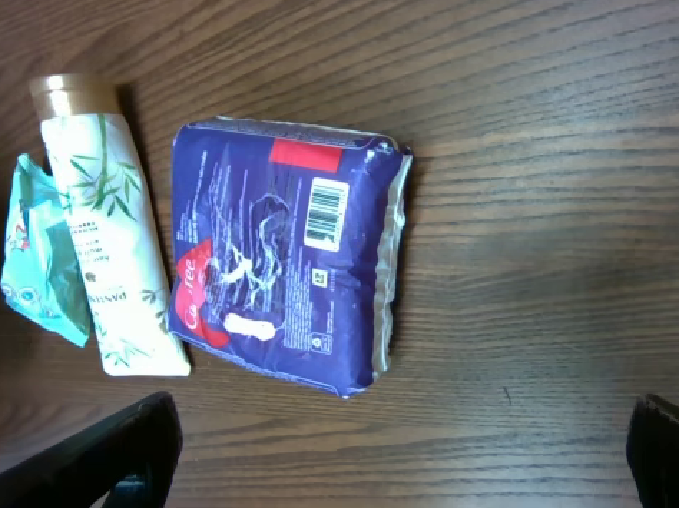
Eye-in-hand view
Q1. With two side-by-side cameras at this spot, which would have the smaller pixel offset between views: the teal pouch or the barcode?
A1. the teal pouch

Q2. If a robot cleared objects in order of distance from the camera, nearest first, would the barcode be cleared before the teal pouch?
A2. yes

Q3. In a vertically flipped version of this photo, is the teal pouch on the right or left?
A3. left

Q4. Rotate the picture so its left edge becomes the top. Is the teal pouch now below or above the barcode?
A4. above

